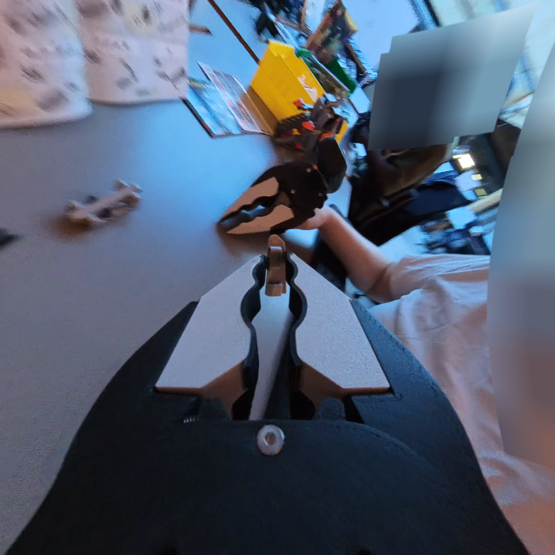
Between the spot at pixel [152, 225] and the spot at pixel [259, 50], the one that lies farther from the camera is the spot at pixel [259, 50].
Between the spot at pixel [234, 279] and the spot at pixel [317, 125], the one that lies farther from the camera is the spot at pixel [317, 125].
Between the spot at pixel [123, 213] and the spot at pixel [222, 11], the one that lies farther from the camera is the spot at pixel [222, 11].
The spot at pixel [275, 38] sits 1.053 m from the camera.
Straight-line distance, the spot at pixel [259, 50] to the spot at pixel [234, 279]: 1.070 m.
